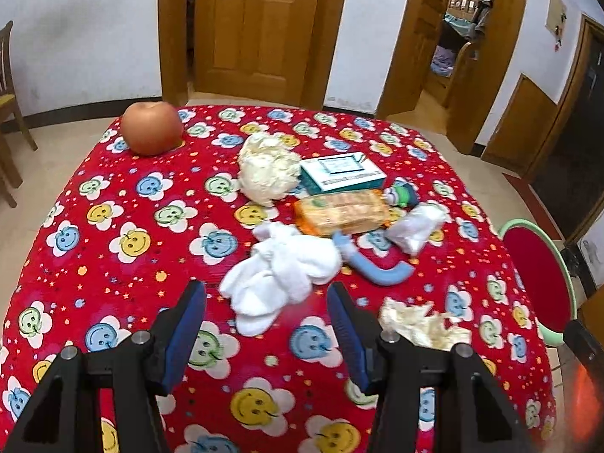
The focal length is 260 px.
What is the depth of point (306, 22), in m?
1.24
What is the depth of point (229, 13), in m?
1.27
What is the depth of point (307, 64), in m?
1.42
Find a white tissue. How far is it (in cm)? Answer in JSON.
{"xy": [268, 169], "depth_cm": 23.0}
